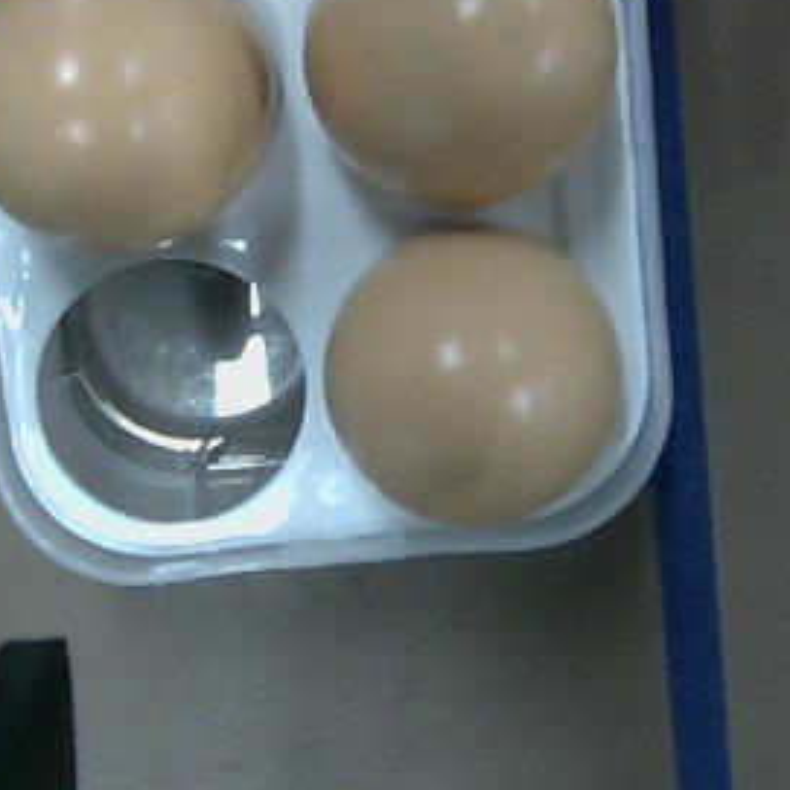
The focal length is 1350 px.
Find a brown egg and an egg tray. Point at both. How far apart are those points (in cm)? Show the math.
Brown egg: pixel (473, 354), depth ≈ 17.5 cm
Egg tray: pixel (307, 228), depth ≈ 19.6 cm
Difference in the image plane ≈ 2.8 cm
Depth difference = 19.6 - 17.5 = 2.1 cm
Straight-line distance = √(difference in the image plane² + depth difference²) = √(2.8² + 2.1²) = 3.5 cm
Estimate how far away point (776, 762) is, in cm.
23.9
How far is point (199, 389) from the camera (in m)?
0.212
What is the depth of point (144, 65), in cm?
16.8
